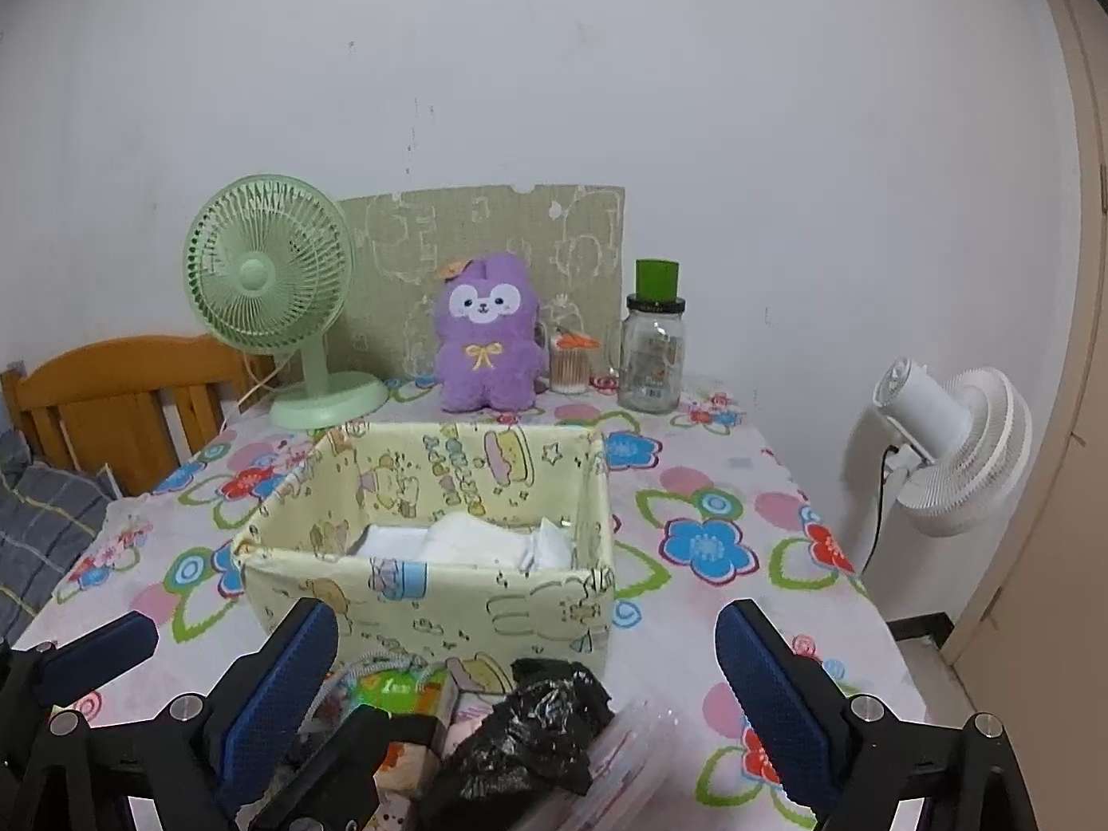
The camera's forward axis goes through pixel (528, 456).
How many millimetres is the purple plush from the camera along each axis? The axes are x forward, y right, z down; give signed x, y, z.
[591, -41, -133]
